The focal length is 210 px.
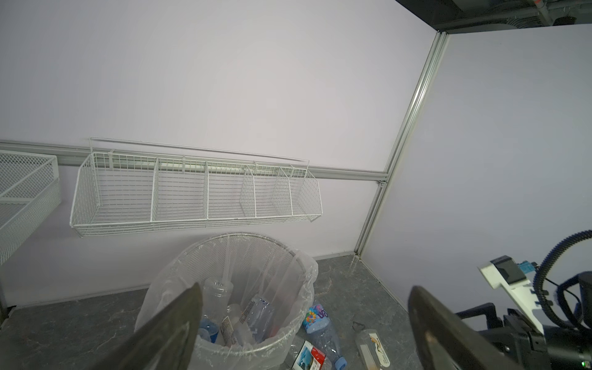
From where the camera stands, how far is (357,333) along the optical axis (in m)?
0.660

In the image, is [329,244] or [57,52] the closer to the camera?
[57,52]

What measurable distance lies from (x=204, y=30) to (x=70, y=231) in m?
0.562

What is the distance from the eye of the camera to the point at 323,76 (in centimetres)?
64.6

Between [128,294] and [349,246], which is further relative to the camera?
[349,246]

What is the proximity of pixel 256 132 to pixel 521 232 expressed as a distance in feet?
2.585

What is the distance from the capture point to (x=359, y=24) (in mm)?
635

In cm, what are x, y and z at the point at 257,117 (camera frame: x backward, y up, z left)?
(-60.5, 17.5, 11.9)

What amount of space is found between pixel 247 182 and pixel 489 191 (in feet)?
2.461

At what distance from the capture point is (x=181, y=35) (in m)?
0.465

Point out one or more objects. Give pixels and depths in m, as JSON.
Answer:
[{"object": "bin", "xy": [248, 238], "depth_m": 0.514}]

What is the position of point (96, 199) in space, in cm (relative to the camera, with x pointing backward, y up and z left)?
(-49.6, -3.9, 48.4)

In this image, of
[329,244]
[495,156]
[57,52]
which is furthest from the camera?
[329,244]

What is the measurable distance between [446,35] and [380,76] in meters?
0.307

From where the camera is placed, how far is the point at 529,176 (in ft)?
1.857

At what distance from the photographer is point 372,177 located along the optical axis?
35.17 inches

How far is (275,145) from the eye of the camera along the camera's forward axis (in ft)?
2.173

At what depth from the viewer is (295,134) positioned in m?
0.679
